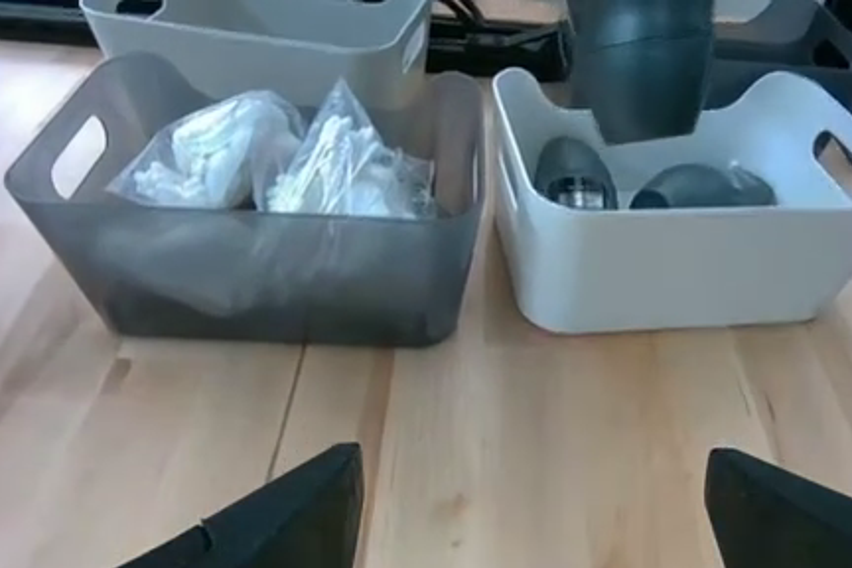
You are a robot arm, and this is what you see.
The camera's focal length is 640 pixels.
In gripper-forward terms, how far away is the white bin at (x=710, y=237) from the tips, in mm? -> 191 mm.
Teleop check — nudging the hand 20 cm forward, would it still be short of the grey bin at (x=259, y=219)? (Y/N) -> N.
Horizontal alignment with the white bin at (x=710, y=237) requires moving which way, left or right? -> Right.
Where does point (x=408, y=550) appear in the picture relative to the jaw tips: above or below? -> Below.
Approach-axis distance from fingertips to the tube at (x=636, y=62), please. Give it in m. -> 0.136 m.
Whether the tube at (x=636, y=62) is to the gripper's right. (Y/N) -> Y.
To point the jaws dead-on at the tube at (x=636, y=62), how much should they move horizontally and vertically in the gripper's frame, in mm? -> 42 mm right, then 77 mm up.
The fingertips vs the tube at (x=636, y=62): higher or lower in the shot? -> Lower.
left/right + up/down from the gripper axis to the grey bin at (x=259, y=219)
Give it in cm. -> 10.0 cm left, then 2.1 cm up.
